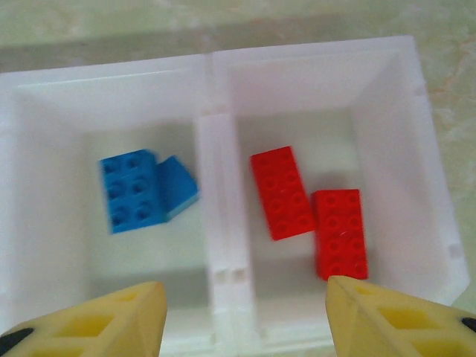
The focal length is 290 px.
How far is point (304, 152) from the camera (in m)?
0.234
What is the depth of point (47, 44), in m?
0.253
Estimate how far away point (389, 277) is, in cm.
20.2
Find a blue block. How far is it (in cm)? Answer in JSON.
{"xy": [134, 198], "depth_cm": 17.7}
